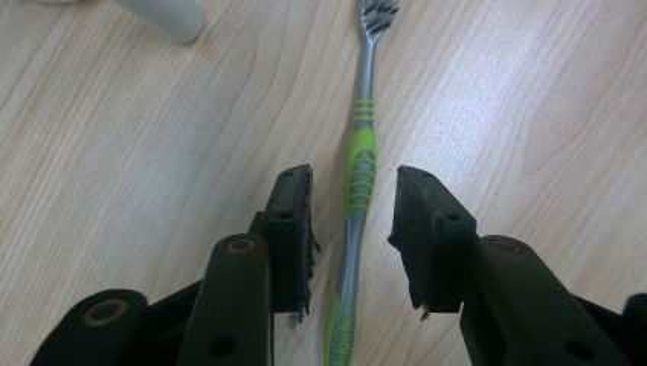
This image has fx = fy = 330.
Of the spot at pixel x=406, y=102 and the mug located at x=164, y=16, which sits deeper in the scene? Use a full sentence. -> Of the spot at pixel x=406, y=102 and the mug located at x=164, y=16, the camera is farther from the spot at pixel x=406, y=102.
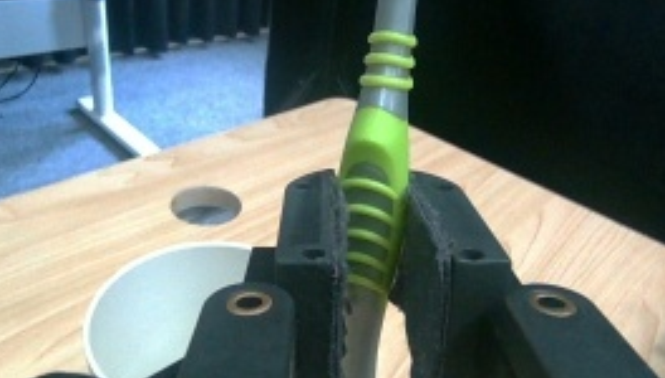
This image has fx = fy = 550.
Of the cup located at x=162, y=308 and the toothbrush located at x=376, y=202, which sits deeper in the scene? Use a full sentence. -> Of the cup located at x=162, y=308 and the toothbrush located at x=376, y=202, the camera is farther from the cup.
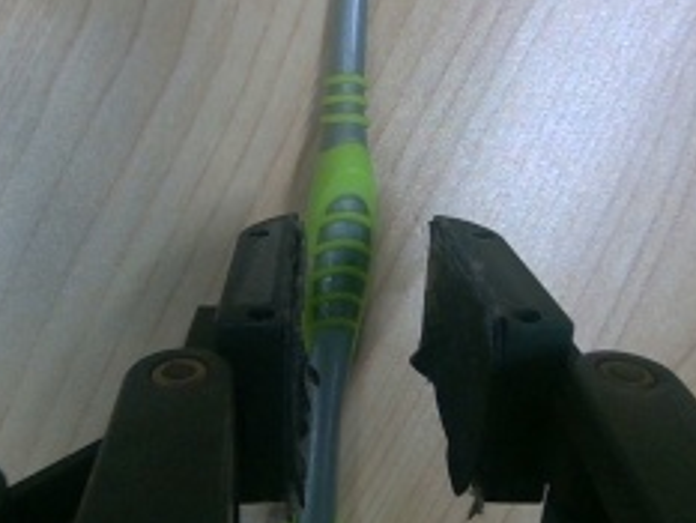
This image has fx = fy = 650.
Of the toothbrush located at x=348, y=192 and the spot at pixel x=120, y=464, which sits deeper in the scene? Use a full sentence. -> Of the toothbrush located at x=348, y=192 and the spot at pixel x=120, y=464, the camera is farther from the toothbrush located at x=348, y=192.
